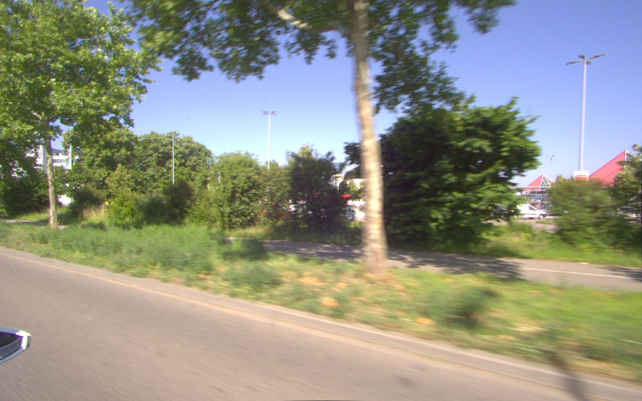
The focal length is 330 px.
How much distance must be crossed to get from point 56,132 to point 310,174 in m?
11.0

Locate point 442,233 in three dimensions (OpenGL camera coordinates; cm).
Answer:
(421, -88, -1137)

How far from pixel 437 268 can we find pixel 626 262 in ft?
16.8

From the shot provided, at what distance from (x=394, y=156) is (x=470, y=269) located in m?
5.86

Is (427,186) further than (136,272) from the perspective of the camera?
Yes

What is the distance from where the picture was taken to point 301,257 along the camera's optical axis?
8.85 meters

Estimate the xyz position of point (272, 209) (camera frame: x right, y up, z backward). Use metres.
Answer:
(-2.43, -0.11, -16.25)

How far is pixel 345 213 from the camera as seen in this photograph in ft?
48.8

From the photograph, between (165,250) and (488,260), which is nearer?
(165,250)

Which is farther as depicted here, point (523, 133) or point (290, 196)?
point (290, 196)

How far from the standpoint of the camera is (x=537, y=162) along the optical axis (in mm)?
10860

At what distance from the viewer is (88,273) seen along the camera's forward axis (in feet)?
24.3

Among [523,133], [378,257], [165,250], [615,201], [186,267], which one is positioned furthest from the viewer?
[523,133]

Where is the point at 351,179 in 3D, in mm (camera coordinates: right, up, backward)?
(1471, 1293, -16069)

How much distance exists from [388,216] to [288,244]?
404 centimetres

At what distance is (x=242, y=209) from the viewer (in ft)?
55.5

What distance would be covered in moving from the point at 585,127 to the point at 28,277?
32802 mm

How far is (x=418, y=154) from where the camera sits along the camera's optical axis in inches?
443

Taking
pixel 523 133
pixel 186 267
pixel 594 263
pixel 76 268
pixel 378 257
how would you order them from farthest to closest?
1. pixel 523 133
2. pixel 594 263
3. pixel 76 268
4. pixel 186 267
5. pixel 378 257

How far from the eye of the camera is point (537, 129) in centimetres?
1085

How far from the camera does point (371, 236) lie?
584 centimetres

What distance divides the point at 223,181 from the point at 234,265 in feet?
34.7

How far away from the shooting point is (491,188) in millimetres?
11911
